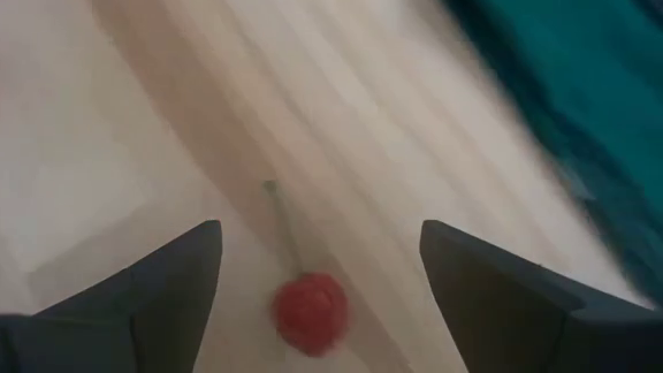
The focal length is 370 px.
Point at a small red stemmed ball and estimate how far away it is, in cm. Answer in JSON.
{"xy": [310, 311], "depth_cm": 13.0}
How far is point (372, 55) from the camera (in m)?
0.194
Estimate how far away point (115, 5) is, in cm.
15.9
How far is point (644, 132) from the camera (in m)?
0.211
